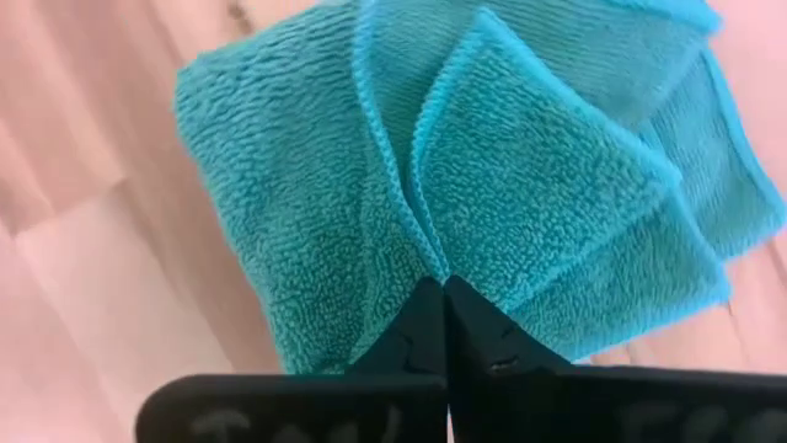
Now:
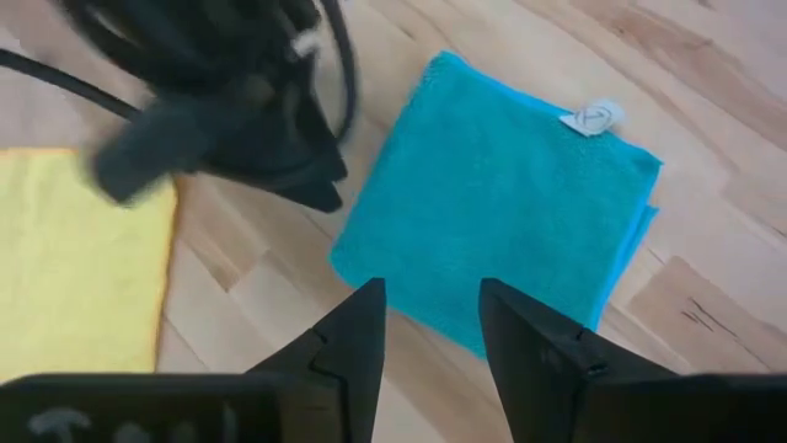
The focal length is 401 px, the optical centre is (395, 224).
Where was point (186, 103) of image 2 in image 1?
moved
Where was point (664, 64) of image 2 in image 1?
out of view
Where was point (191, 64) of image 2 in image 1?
moved
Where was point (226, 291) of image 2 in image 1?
[13, 234]
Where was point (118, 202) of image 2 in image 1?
moved
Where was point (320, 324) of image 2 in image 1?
on the gripper
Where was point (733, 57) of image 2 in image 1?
out of view
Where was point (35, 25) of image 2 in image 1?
out of view
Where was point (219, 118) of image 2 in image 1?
moved
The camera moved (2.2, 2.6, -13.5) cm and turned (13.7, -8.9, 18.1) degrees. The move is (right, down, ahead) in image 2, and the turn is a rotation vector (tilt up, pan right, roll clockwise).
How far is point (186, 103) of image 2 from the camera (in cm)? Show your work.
In image 1: it moved, so can't triangulate
Depth by eye ≈ 11.7 cm
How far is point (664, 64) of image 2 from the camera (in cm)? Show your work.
In image 1: out of view, so can't triangulate
Depth by eye ≈ 25.2 cm
